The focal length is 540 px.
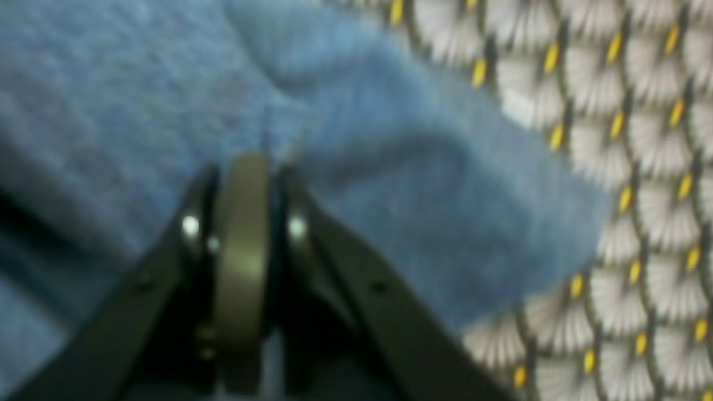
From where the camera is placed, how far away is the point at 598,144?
22.5 cm

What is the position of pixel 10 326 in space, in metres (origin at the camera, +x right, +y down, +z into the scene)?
(-0.096, 0.035, 0.135)

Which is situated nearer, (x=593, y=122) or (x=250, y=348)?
(x=250, y=348)

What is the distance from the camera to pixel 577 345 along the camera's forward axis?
0.719ft

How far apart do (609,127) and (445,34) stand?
0.246ft

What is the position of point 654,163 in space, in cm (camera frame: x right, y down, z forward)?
(11.3, -1.3, 23.5)

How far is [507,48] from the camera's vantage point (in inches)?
8.33

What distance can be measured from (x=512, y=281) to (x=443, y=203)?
0.029m

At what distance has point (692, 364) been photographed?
0.786ft

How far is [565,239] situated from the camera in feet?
0.515

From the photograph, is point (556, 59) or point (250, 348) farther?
point (556, 59)

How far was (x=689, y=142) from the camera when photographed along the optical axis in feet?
0.791

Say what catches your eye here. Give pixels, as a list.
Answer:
- T-shirt [46, 86]

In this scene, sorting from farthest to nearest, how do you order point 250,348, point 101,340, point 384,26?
point 384,26
point 250,348
point 101,340

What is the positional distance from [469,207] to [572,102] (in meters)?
0.090

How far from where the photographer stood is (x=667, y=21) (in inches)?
9.36

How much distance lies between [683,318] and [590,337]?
0.148 ft

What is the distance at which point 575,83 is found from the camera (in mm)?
222
